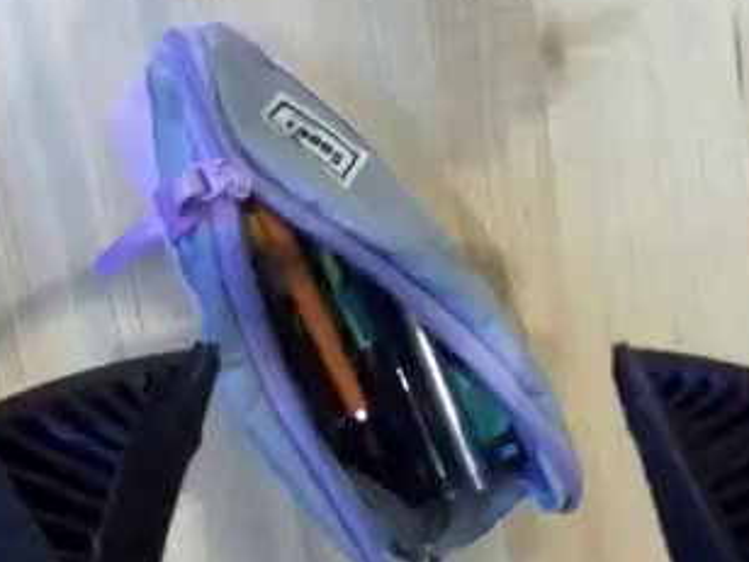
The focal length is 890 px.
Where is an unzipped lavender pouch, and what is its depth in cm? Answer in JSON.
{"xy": [239, 88], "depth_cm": 29.4}
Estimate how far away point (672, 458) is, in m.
0.15
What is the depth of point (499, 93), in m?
0.38
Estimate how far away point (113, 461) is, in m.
0.14
